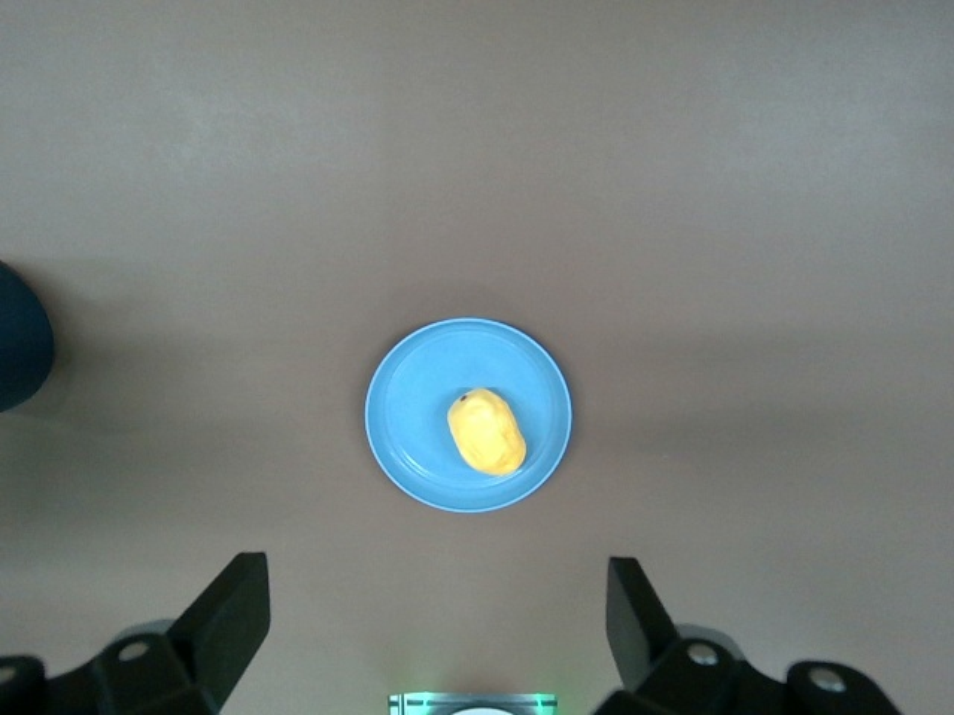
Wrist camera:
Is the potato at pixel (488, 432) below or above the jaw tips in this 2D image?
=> above
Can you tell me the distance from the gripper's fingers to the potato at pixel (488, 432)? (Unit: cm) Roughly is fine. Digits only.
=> 37
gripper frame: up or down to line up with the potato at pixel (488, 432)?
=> down
